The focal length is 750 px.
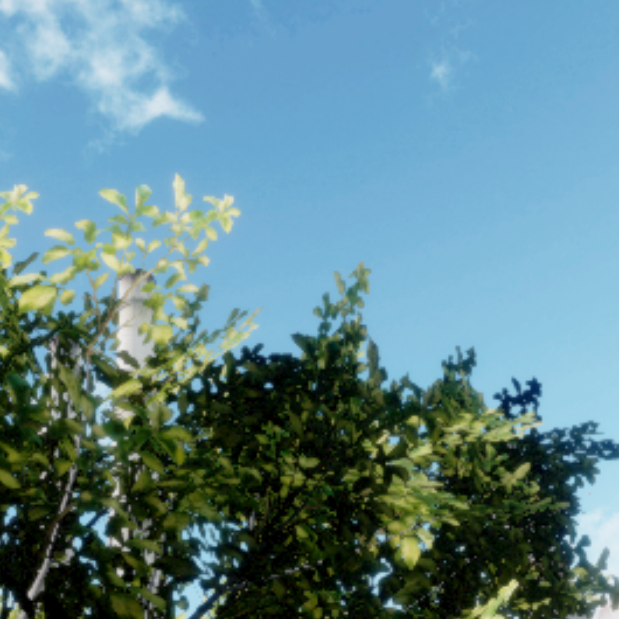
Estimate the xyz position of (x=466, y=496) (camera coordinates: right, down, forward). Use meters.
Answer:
(2.23, 2.73, 10.69)

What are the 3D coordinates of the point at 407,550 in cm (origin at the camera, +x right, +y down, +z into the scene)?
(98, 246, 748)

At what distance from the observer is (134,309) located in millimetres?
39027

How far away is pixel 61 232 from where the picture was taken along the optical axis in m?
4.51

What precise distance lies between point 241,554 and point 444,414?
154 centimetres

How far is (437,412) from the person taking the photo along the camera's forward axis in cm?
480

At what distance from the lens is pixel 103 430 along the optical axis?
4.06m

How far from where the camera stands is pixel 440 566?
380 inches

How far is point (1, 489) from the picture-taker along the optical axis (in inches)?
152

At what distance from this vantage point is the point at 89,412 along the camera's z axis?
4034 mm

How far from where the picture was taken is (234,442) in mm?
5526

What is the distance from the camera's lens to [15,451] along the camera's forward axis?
4212mm

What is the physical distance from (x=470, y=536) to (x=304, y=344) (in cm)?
533

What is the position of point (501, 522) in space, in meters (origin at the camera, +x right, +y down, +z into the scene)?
(2.65, 3.01, 10.39)
